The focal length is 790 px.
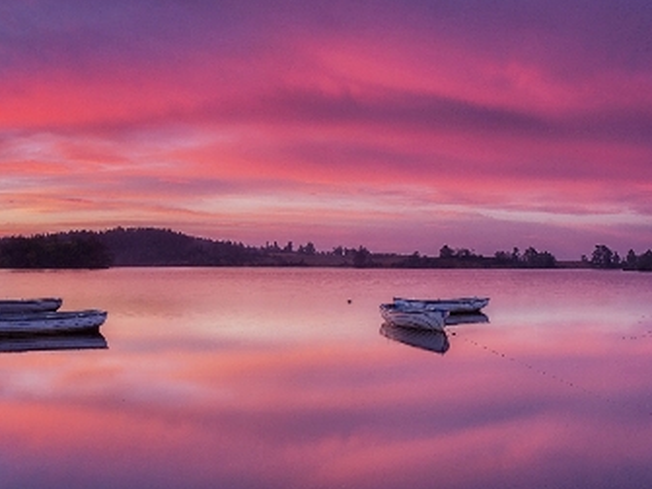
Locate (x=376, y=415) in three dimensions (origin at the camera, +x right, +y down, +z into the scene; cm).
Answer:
(111, 392, 1838)

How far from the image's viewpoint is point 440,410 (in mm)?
19508

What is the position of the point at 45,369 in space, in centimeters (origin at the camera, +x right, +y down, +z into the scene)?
(-895, 401, 2435)

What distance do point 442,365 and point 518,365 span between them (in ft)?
9.31

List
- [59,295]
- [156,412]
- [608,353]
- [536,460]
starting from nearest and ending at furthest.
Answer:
1. [536,460]
2. [156,412]
3. [608,353]
4. [59,295]

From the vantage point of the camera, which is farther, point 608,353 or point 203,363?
point 608,353

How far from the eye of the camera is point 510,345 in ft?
119

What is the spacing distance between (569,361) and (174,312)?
27.6 m

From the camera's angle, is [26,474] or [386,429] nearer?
[26,474]

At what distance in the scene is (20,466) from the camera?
42.0ft

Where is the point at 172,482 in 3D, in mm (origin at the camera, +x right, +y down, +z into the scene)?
(-2414, 3751, 12207)

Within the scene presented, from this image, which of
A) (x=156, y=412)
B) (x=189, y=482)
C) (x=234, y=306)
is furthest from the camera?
(x=234, y=306)

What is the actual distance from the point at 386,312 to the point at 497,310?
20.6 meters

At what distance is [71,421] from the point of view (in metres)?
16.5

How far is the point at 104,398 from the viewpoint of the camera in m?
19.4

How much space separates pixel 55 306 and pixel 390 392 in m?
23.5

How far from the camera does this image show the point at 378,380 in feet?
78.7

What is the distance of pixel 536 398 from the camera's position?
22.0 meters

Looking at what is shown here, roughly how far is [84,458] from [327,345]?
20.6m

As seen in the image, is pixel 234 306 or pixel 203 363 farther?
pixel 234 306

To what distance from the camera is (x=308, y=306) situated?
61036 mm

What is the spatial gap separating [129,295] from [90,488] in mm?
62312

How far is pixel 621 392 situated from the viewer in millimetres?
23598
